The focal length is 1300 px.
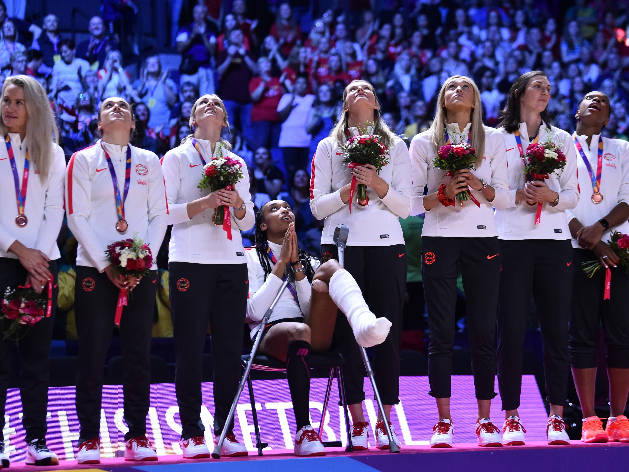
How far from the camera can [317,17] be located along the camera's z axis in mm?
20234

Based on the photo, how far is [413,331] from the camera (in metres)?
13.2

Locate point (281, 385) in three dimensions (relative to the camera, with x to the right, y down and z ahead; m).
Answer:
(-0.24, 1.09, 9.44)

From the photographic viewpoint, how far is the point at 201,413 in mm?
8992

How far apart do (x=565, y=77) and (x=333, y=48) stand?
3767mm

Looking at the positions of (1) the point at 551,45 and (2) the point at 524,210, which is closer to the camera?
(2) the point at 524,210

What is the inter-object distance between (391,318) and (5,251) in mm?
2324

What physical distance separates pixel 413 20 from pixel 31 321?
15.1 m

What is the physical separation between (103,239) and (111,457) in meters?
1.78

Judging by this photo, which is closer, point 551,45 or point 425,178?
point 425,178

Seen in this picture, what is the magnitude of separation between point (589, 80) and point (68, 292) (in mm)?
10795

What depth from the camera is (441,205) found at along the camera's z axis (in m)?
8.12

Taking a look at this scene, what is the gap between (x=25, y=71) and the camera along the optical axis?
15680 mm

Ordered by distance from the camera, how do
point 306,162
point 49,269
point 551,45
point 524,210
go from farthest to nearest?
point 551,45, point 306,162, point 524,210, point 49,269

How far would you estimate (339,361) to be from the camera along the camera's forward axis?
25.1ft

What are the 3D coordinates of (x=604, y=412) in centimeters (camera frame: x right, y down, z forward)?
(251, 153, 1121)

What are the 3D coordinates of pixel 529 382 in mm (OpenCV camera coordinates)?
(1666, 1132, 10031)

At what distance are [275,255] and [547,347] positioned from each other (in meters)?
2.00

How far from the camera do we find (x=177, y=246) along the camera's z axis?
25.8 feet

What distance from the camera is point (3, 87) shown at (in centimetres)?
732

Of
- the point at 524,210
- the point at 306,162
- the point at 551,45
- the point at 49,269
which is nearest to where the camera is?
the point at 49,269

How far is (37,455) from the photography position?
21.5 feet

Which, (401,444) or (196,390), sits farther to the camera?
(401,444)
